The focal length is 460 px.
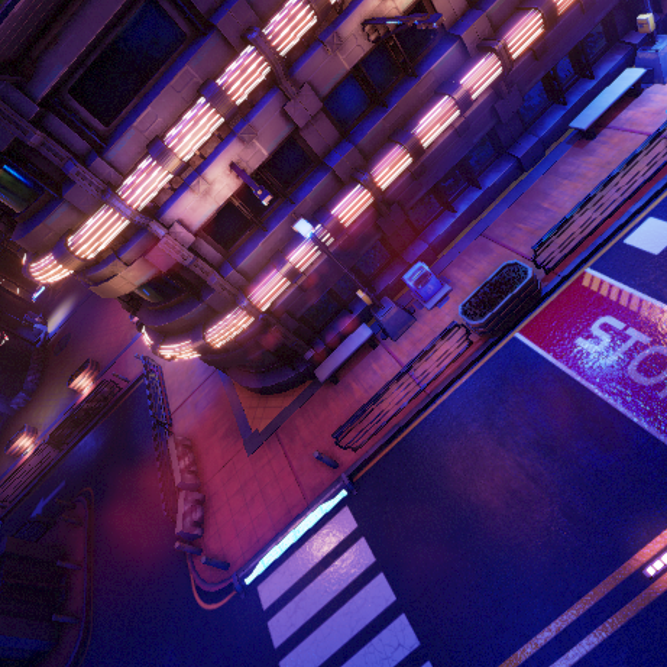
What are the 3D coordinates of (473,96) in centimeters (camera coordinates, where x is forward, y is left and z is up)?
(1306, -392, 673)

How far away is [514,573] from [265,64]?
12.7 metres

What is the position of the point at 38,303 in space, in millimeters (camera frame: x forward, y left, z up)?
(45402, 30682, 3184)

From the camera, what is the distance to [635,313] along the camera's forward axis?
39.8ft

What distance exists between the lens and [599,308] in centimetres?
1270

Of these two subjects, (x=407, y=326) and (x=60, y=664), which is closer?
(x=407, y=326)

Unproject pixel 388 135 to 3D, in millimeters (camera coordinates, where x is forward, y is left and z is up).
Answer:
(13507, -1583, 5874)

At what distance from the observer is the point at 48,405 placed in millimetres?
31189

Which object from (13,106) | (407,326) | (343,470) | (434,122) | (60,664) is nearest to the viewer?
(13,106)

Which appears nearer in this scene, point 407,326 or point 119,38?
point 119,38

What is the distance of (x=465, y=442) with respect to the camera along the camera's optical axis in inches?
510

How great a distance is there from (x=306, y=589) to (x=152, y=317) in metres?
9.54

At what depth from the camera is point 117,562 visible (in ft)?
61.3

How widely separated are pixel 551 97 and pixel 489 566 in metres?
14.6

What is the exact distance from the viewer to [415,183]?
48.5ft

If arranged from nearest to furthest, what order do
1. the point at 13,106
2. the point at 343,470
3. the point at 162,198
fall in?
the point at 13,106
the point at 162,198
the point at 343,470

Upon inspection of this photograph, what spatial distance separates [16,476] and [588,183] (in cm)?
3386

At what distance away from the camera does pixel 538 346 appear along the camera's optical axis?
13126mm

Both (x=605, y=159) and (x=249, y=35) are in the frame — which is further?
(x=605, y=159)

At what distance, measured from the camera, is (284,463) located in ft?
52.4

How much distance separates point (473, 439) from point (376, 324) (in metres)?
5.42

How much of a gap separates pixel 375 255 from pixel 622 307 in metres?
7.43

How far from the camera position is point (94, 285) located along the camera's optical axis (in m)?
13.4
